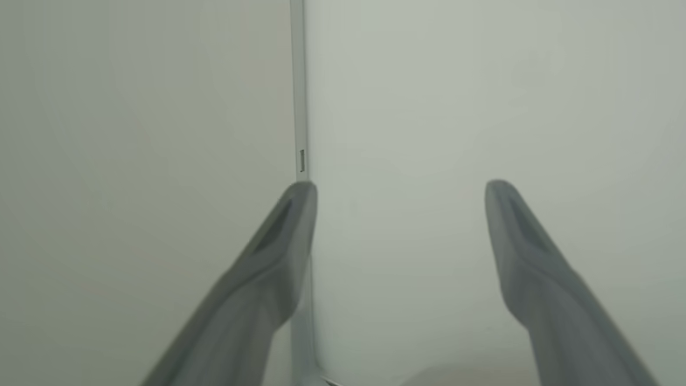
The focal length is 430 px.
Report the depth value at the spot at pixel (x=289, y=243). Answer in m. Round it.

0.09 m

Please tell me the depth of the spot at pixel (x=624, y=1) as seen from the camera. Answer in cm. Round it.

41 cm

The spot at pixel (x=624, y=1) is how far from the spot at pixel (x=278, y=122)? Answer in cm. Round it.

51 cm

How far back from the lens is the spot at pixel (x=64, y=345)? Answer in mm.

522 mm

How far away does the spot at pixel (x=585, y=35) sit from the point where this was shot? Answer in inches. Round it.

18 in

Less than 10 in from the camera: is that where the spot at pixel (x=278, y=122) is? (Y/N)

N

